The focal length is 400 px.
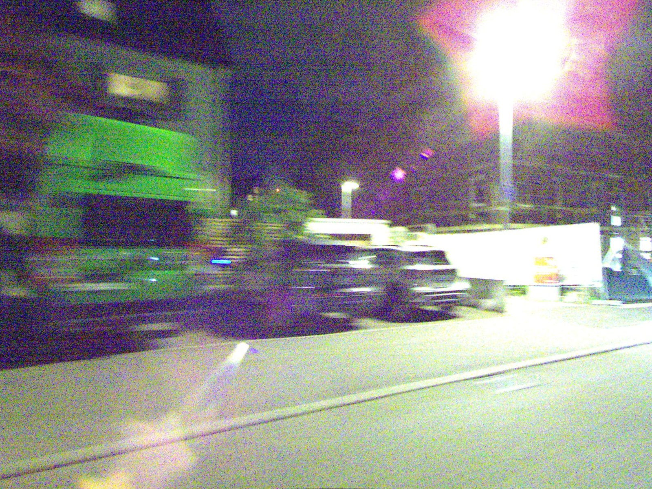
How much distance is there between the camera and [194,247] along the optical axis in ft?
19.8

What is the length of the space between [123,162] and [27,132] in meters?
1.82

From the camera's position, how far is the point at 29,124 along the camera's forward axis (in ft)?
18.4

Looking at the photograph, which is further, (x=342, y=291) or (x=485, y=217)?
(x=485, y=217)

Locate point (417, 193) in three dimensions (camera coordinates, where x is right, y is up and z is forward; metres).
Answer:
(4.99, 2.67, 21.65)

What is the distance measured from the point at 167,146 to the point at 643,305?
41.6 feet

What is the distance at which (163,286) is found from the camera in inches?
229

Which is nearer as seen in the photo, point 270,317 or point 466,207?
point 270,317

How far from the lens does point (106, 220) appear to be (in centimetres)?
545

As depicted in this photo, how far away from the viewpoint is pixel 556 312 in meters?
9.69

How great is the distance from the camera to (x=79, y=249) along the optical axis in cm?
516

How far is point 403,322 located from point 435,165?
15540 mm

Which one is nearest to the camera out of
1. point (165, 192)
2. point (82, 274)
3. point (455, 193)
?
point (82, 274)

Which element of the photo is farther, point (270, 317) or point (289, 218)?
point (289, 218)

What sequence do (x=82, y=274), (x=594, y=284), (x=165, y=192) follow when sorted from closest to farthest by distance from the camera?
(x=82, y=274) < (x=165, y=192) < (x=594, y=284)

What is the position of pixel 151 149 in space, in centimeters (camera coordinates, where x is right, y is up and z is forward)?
(-251, 132, 584)

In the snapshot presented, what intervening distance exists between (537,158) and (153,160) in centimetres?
1728

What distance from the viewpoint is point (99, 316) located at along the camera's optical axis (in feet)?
17.5

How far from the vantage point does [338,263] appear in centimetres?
733

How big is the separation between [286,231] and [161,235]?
627 centimetres

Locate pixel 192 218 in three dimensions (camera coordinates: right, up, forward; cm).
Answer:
(-199, 37, 605)

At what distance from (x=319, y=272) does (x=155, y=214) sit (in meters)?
2.82

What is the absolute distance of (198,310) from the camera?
596 centimetres
